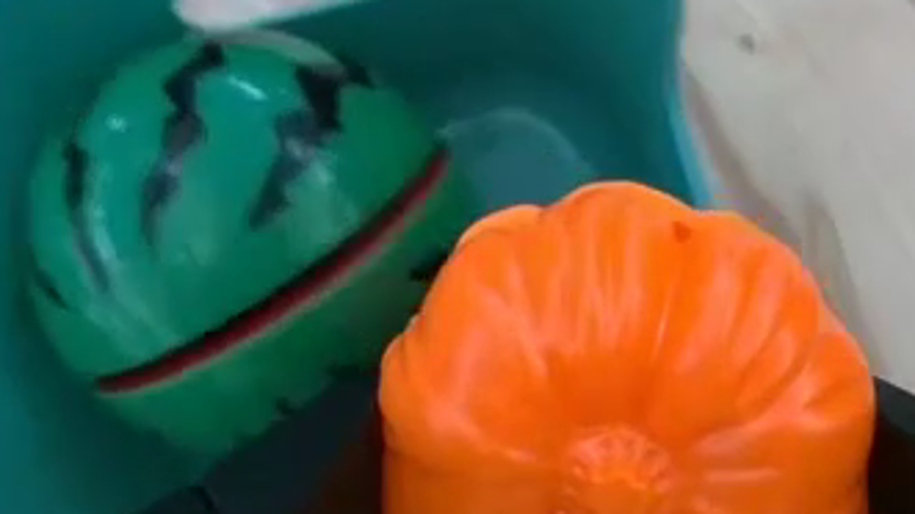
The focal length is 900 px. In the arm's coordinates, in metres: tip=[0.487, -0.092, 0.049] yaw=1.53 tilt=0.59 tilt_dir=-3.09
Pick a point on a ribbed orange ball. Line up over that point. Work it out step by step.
Ribbed orange ball: at (620, 432)
Going straight down, the gripper lands at: (626, 418)
Gap right in the picture ≈ -0.001 m
Gap up in the picture ≈ -0.003 m
Picture right, in the arm's axes = (cos(yaw), sin(yaw)) = (cos(1.53), sin(1.53)) = (0.041, 0.999)
Picture up, in the arm's axes = (-sin(yaw), cos(yaw)) = (-0.999, 0.041)
Move = gap right * picture right + gap up * picture up = -0.001 * (0.041, 0.999) + (-0.003) * (-0.999, 0.041) = (0.003, -0.001) m
New position = tip + move = (0.487, -0.092) + (0.003, -0.001) = (0.490, -0.093) m
Length of the move = sqrt(0.003^2 + (-0.001)^2) = 0.003 m
Lined up already (within 0.02 m)? 0.003 < 0.02, so yes
